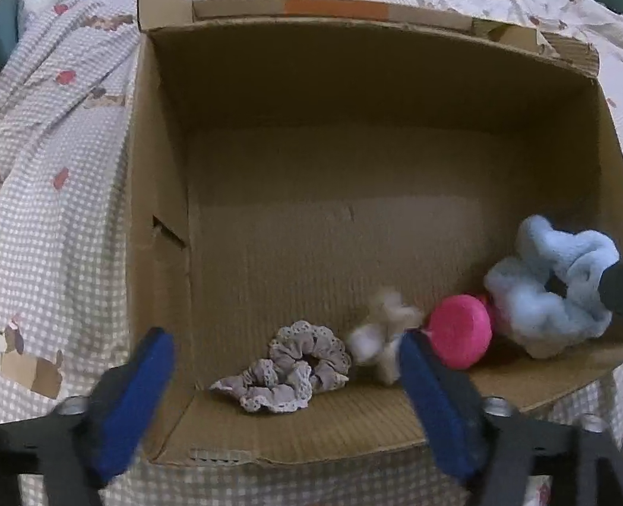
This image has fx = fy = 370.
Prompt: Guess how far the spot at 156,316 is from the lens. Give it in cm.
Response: 14.2 centimetres

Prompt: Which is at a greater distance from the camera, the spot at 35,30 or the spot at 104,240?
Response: the spot at 35,30

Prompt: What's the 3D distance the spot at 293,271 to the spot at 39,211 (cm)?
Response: 22.2 centimetres

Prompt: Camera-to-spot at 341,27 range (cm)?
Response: 14.7 centimetres

